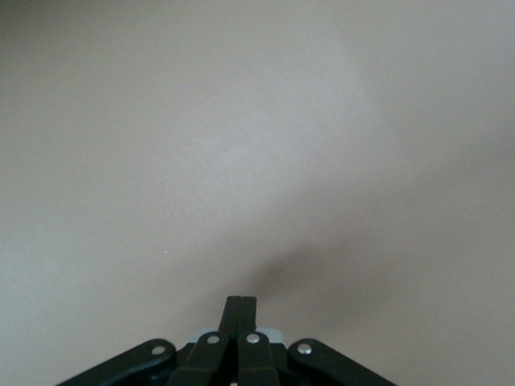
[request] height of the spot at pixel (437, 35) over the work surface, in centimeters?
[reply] 0.0
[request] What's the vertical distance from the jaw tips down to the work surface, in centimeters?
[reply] 15.8
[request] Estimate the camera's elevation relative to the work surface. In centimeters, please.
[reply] 31.8
